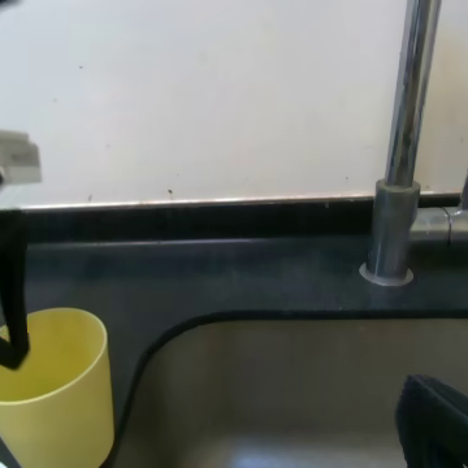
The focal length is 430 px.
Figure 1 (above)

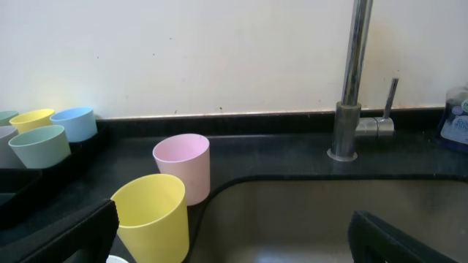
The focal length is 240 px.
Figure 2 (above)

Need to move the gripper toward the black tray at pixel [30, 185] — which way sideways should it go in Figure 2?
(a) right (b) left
b
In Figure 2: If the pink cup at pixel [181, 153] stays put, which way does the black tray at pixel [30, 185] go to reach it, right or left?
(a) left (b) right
b
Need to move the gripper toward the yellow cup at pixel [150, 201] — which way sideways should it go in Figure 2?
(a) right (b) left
b
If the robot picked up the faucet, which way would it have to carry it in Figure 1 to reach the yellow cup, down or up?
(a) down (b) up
a
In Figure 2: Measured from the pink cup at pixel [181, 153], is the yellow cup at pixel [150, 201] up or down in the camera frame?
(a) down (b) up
a
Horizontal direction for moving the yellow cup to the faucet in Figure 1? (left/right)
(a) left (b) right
b
